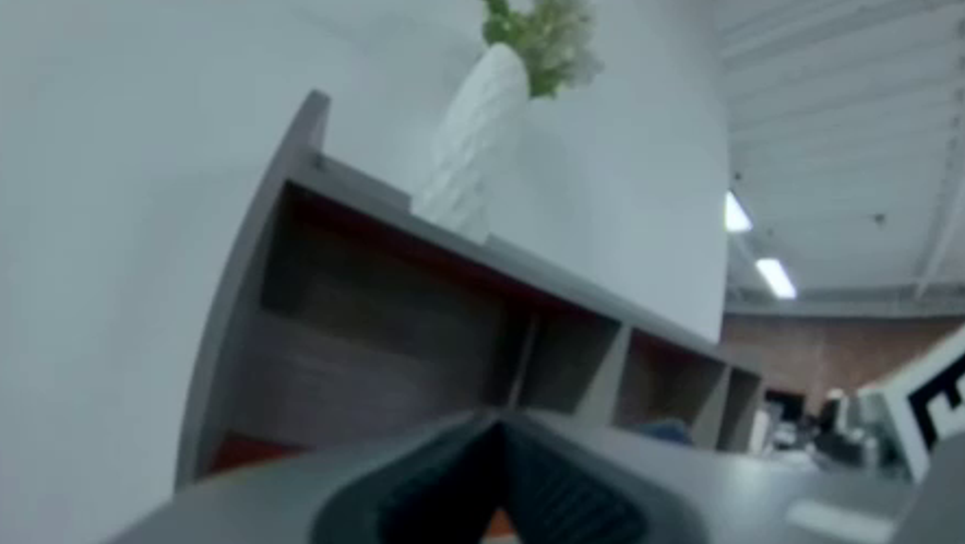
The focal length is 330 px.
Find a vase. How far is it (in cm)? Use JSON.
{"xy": [479, 129], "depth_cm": 24.2}
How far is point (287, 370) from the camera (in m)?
0.257
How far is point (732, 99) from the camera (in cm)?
167.5
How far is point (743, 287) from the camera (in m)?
4.433
